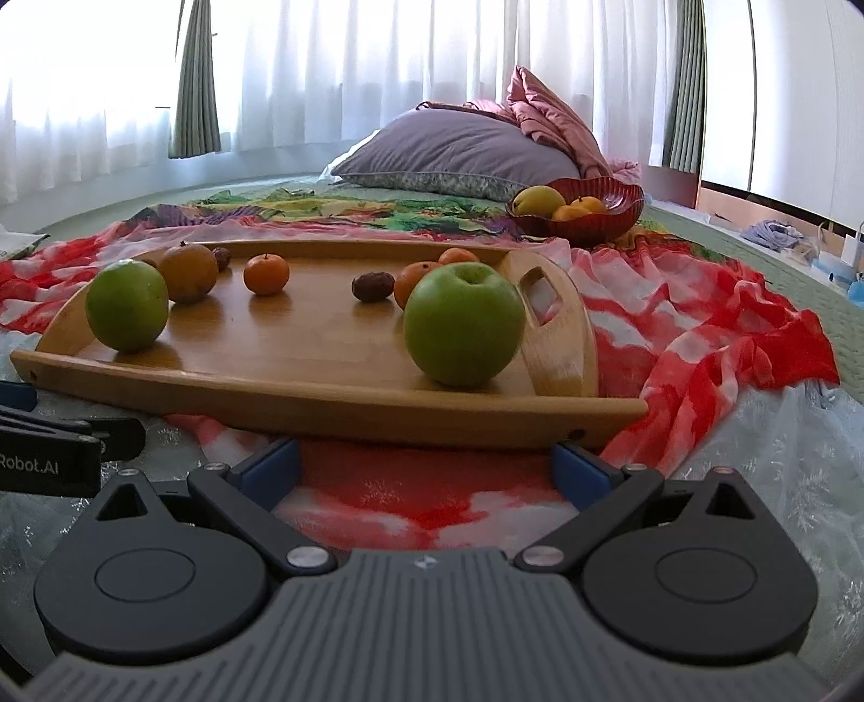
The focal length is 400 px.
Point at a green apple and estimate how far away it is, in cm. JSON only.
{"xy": [463, 320], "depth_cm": 16.9}
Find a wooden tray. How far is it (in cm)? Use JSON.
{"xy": [313, 362], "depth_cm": 21.0}
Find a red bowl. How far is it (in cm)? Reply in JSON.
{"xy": [622, 220], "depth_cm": 48.1}
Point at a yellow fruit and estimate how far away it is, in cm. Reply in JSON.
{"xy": [541, 201], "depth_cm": 54.3}
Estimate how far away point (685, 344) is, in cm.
24.1
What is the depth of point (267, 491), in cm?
10.2
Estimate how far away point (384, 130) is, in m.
1.036
